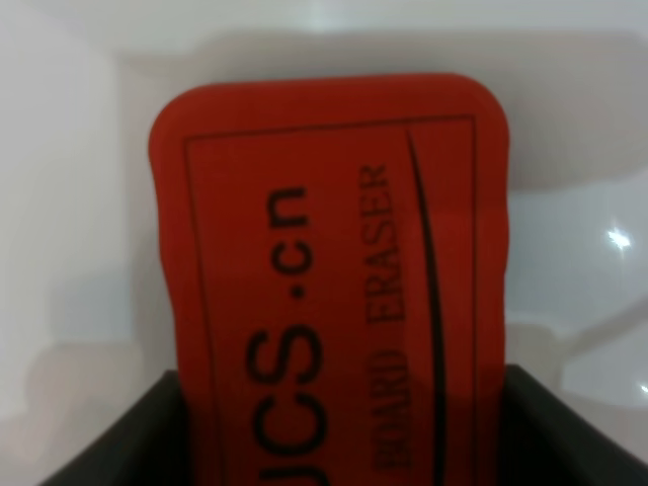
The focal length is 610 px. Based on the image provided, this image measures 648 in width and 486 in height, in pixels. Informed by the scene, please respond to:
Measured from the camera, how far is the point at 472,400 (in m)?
0.097

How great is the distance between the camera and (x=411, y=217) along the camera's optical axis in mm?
91

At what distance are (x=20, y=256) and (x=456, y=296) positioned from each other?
0.085m

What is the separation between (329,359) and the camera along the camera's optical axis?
0.308ft

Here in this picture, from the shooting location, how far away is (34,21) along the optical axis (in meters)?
0.110

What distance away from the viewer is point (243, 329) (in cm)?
9.3

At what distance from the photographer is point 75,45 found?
112 millimetres

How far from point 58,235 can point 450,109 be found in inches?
3.12

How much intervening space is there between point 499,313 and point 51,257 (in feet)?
0.281

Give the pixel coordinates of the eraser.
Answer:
(329, 272)

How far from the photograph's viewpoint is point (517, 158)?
125 millimetres

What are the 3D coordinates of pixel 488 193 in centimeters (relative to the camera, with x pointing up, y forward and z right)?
(0.7, 9.2, 2.4)

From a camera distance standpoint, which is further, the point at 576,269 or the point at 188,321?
the point at 576,269

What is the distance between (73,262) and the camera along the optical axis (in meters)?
0.123

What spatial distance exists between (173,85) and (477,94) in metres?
0.057

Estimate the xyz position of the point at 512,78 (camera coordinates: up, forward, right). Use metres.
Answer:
(0.032, 0.120, 0.036)

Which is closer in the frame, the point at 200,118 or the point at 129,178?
the point at 200,118
